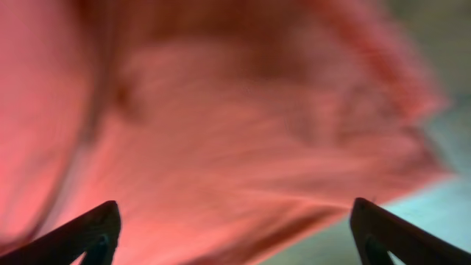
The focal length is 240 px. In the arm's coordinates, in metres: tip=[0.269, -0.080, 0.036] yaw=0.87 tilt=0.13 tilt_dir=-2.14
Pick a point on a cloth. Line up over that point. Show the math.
Cloth: pixel (246, 161)
Where the gripper would land: (244, 155)
Offset right in the image ≈ 0.001 m
Offset up in the image ≈ -0.004 m
Image right, in the arm's axes = (cos(yaw), sin(yaw)) = (cos(0.87), sin(0.87)) = (0.645, 0.764)
Image up, in the arm's axes = (-sin(yaw), cos(yaw)) = (-0.764, 0.645)
Move = offset right × image right + offset up × image up = 0.001 × (0.645, 0.764) + (-0.004) × (-0.764, 0.645) = (0.004, -0.002) m
Goal = tip + move = (0.269, -0.080) + (0.004, -0.002) = (0.273, -0.082) m
Length of the move = √(0.004² + (-0.002)²) = 0.004 m
Lined up before moving (within 0.02 m)? 0.004 < 0.02, so yes
